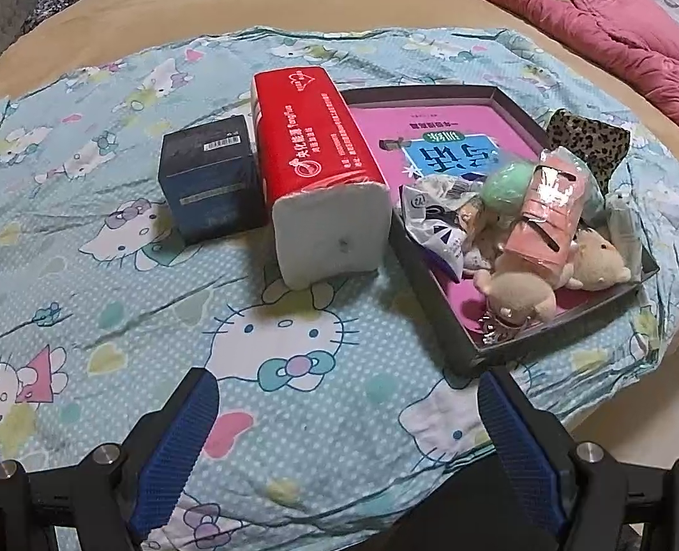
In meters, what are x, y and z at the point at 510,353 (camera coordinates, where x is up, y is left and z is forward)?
(-0.053, -0.115, 0.242)

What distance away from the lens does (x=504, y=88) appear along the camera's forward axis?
486mm

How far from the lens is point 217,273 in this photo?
0.29 meters

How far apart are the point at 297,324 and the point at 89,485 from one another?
206mm

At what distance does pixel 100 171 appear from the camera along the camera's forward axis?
353 mm

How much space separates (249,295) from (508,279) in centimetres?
17.9

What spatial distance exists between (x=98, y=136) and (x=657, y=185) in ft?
2.34

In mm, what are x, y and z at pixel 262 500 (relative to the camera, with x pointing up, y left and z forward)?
(-133, 46, 201)

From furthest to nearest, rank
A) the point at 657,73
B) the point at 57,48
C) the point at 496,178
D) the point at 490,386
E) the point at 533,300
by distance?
1. the point at 57,48
2. the point at 657,73
3. the point at 496,178
4. the point at 533,300
5. the point at 490,386

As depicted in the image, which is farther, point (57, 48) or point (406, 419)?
point (57, 48)

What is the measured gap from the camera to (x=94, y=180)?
1.128 feet

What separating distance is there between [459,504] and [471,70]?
22.28 inches

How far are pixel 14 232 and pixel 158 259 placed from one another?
18.7 cm

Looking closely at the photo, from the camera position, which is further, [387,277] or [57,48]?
[57,48]

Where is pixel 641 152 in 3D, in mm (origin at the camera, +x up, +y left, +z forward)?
(177, -435, 421)

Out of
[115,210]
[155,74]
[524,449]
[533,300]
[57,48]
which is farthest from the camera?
[57,48]

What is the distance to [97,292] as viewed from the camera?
0.27 meters

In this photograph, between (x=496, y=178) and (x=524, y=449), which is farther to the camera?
(x=496, y=178)

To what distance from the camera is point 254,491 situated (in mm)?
202

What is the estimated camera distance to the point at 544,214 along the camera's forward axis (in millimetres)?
235

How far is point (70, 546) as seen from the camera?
0.16 meters

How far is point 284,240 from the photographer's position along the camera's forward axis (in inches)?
9.53

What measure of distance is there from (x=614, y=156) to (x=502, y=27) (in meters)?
0.59
